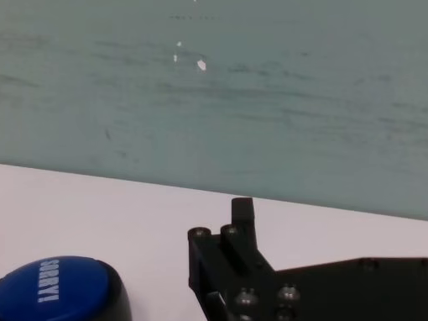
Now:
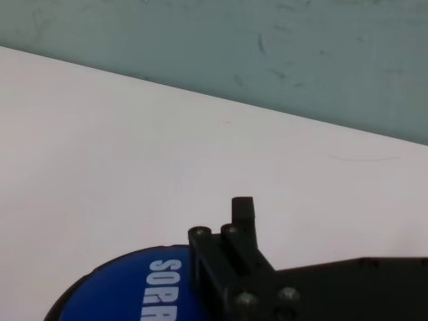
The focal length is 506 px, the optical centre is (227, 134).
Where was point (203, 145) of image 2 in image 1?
[68, 208]
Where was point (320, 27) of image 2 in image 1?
[146, 121]
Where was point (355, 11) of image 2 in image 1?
[166, 110]
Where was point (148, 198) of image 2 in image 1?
[31, 246]
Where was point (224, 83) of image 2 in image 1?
[82, 163]
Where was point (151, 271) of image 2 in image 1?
[41, 266]
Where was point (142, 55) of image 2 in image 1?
[14, 146]
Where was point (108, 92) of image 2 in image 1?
out of view
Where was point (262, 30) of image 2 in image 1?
[107, 124]
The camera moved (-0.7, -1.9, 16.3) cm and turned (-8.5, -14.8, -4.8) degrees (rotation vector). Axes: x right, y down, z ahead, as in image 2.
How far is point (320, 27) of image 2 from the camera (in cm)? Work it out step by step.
Same point in image 1: (146, 121)
Lens distortion: small
With the camera's turn undone = (146, 121) rotated by (8.5, 14.8, 4.8) degrees = (282, 44)
Disparity in x = 282 - 320 = -38 px
Pixels from centre = 282 - 227 = 55 px
Depth = (focal length * move right - pixels from centre * move ahead) / disparity = (506 * (-0.7) - 55 * 16.3) / (-38) = (-354.2 - 896.5) / (-38) = -1250.7 / (-38) = 32.9 cm
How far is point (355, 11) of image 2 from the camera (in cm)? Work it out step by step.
Same point in image 1: (166, 110)
Lens distortion: small
With the camera's turn undone = (166, 110) rotated by (8.5, 14.8, 4.8) degrees = (303, 34)
Disparity in x = 303 - 355 = -52 px
Pixels from centre = 303 - 227 = 76 px
Depth = (focal length * move right - pixels from centre * move ahead) / disparity = (506 * (-0.7) - 76 * 16.3) / (-52) = (-354.2 - 1238.8) / (-52) = -1593 / (-52) = 30.6 cm
